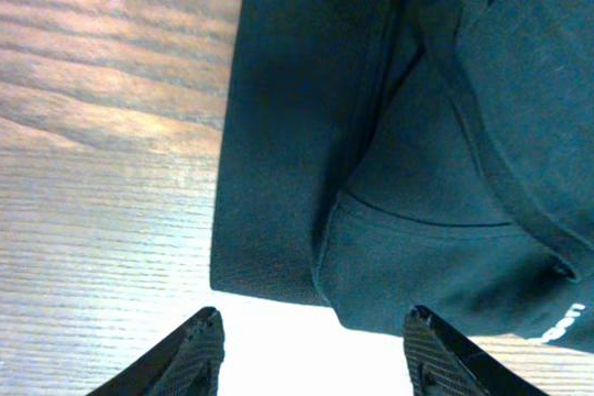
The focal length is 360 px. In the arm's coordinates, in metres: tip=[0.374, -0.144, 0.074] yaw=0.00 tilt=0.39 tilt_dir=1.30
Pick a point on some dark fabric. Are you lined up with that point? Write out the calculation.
Dark fabric: at (492, 218)
Spot straight below the gripper: (297, 256)
Gap right in the image ≈ 0.095 m
Gap up in the image ≈ 0.018 m
Image right, in the arm's axes = (cos(yaw), sin(yaw)) = (cos(0.00), sin(0.00)) = (1.000, 0.000)
Image up, in the arm's axes = (-sin(yaw), cos(yaw)) = (0.000, 1.000)
Move = gap right × image right + gap up × image up = 0.095 × (1.000, 0.000) + 0.018 × (0.000, 1.000) = (0.095, 0.018) m
New position = tip + move = (0.374, -0.144) + (0.095, 0.018) = (0.469, -0.126) m
Distance to move = √(0.095² + 0.018²) = 0.097 m
Lined up (within 0.02 m)? 0.097 ≥ 0.02, so no
